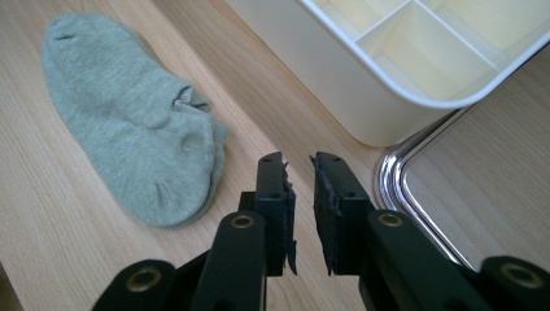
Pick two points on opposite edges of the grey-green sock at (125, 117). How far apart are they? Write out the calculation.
Actual span: about 8.0 cm
Edges: (83, 148), (180, 79)
Span in the image = sqrt((180 - 83)^2 + (148 - 79)^2) = 119 px
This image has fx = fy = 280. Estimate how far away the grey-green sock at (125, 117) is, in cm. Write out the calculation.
Distance from the camera = focal length * actual span / span in the image = 280 * 8.0 / 119 = 18.8 cm
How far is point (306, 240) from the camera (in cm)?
16.9
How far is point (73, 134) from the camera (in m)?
0.190
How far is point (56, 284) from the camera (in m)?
0.166
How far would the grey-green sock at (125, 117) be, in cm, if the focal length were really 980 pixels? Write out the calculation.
Distance from the camera = focal length * actual span / span in the image = 980 * 8.0 / 119 = 65.9 cm
